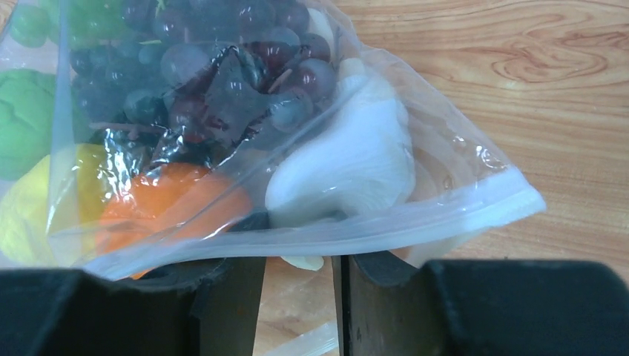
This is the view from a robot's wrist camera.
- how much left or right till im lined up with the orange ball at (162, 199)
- left by 0.059 metres
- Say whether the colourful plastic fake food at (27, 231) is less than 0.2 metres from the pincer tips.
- yes
